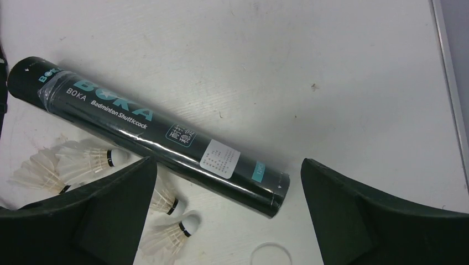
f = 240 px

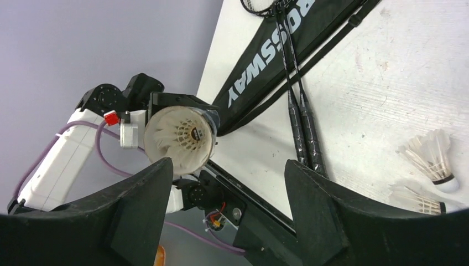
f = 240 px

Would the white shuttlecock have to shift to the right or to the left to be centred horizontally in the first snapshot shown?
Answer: Right.
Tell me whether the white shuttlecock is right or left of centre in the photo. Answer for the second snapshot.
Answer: Right.
